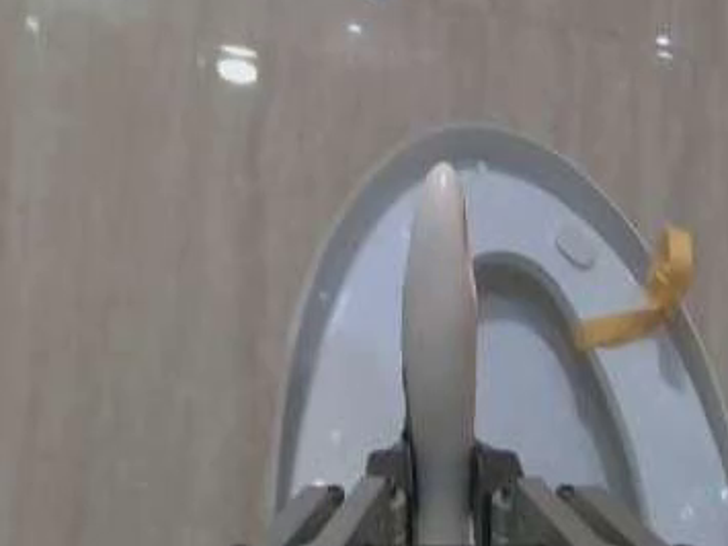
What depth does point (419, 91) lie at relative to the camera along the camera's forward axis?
903 millimetres

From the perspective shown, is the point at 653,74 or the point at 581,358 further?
the point at 653,74

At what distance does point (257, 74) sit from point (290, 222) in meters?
0.15

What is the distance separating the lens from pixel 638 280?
1.943 feet

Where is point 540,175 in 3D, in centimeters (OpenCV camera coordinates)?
(17.2, -7.1, 64.2)

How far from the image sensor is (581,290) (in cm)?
57.6

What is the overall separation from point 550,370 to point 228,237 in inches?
16.73

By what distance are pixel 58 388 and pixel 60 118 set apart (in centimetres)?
23.7

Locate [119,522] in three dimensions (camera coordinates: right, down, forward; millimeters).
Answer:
(-272, 208, 766)

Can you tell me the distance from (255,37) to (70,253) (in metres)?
0.30

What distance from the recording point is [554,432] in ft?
1.88

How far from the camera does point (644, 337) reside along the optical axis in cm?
56.3

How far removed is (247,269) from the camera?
2.727 feet

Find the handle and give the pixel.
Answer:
[435, 354]

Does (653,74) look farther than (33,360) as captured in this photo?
Yes

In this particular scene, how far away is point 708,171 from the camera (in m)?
0.96

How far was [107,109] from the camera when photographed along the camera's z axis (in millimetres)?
820

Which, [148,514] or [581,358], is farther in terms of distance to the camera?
[148,514]
